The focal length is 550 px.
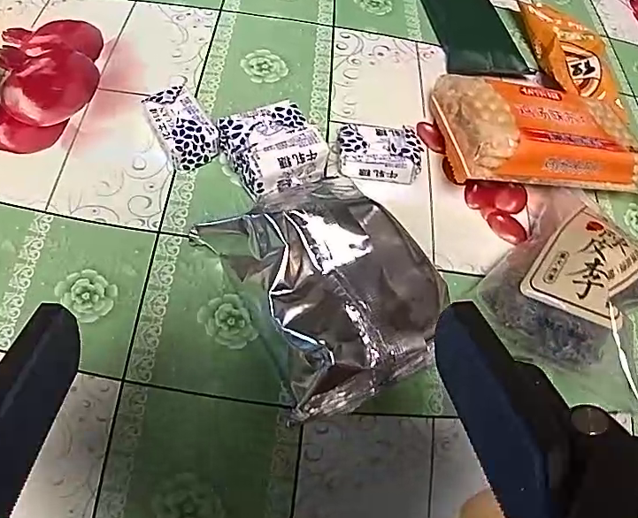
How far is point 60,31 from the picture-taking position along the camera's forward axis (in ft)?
0.766

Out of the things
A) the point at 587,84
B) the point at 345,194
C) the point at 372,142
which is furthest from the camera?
the point at 587,84

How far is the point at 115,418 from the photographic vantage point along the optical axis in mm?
164

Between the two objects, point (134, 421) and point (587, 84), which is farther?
point (587, 84)

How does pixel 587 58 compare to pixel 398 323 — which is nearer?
pixel 398 323

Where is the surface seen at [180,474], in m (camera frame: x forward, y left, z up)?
(0.161, 0.042, -0.070)

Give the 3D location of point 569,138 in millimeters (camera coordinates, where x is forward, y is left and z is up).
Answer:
(218, -111, 48)

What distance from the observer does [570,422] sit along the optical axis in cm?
7.9

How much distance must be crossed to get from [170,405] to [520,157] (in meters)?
0.163

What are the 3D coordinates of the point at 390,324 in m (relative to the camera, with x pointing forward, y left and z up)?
(0.172, -0.023, -0.021)

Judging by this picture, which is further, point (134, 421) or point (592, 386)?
point (592, 386)

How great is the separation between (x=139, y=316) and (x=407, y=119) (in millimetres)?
149

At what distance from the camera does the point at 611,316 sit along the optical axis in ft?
0.549

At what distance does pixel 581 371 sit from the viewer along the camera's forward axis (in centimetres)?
20.4

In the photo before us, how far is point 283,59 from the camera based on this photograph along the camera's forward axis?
0.820 ft

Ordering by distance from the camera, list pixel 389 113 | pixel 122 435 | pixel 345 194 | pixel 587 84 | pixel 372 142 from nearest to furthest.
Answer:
pixel 122 435 → pixel 345 194 → pixel 372 142 → pixel 389 113 → pixel 587 84

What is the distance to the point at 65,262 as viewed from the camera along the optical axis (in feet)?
0.603

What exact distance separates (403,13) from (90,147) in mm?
188

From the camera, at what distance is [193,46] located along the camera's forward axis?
24.5cm

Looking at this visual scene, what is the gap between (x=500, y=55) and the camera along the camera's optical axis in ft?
0.890

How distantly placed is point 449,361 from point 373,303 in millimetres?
63

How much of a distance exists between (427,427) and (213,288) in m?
0.090

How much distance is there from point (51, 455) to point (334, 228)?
4.75 inches
